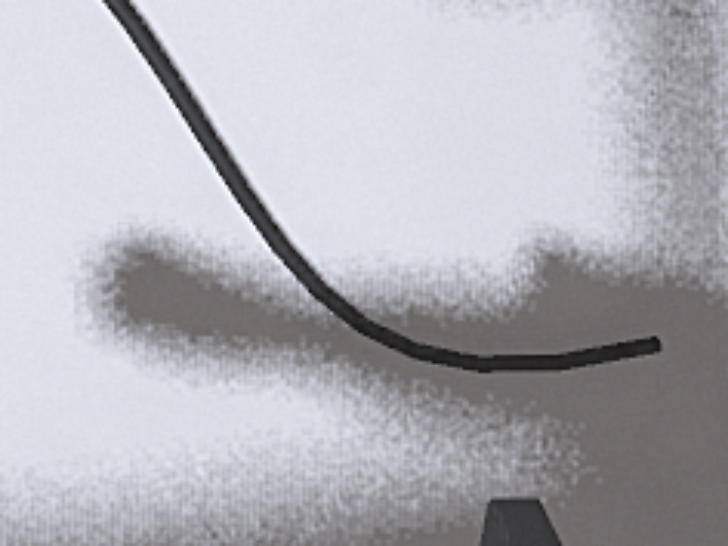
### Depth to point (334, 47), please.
~22.4 cm

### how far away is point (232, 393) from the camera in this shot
~26.1 cm

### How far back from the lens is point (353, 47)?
~22.5 cm

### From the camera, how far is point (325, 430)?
~27.2 cm

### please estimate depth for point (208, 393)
~26.0 cm

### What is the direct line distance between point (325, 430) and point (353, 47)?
~9.9 cm

